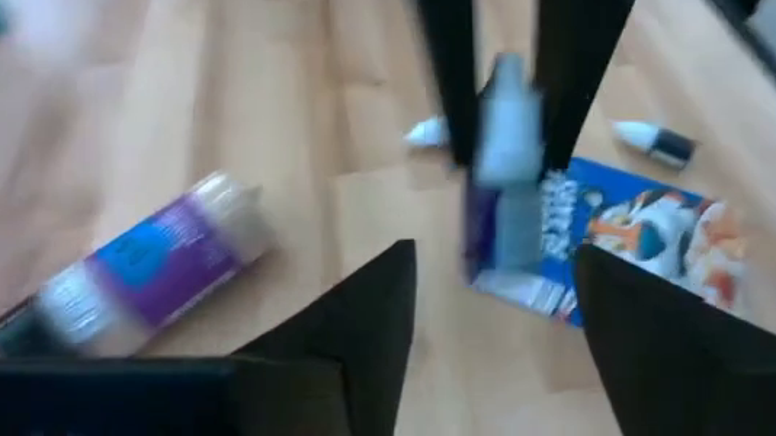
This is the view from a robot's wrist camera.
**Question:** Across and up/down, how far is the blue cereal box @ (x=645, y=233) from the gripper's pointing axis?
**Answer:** Right 3.1 inches, down 1.7 inches.

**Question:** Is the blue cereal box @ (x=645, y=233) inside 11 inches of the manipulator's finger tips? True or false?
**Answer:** True.

